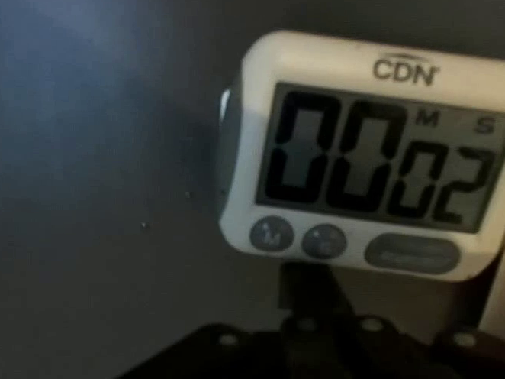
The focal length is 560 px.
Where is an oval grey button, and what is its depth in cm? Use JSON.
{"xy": [411, 254], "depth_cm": 15.9}
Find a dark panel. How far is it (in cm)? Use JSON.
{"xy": [53, 218], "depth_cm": 19.0}
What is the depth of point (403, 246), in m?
0.159
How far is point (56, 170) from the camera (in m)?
0.183
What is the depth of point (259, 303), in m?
0.198
